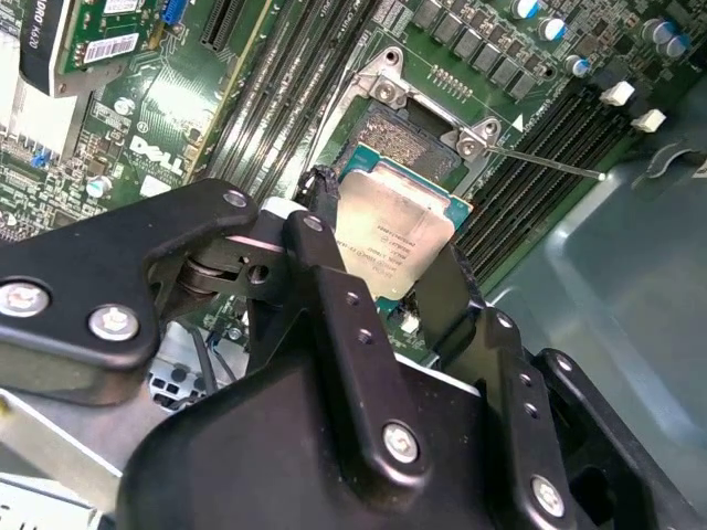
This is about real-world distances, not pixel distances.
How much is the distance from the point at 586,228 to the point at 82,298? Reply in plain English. Taking depth into account, the point at 586,228 and the point at 82,298 are 22 centimeters apart.
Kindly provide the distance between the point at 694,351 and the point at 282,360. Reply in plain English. The distance from the point at 694,351 to the point at 282,360 is 14 centimeters.
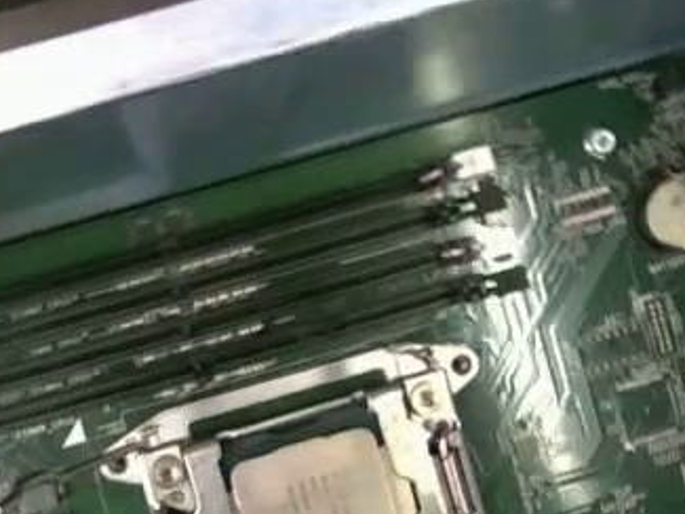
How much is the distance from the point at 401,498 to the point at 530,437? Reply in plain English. Taking depth into account, the point at 401,498 and the point at 530,437 are 4 centimeters apart.
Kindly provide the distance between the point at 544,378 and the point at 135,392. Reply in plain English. The distance from the point at 544,378 to the point at 135,392 is 11 centimeters.
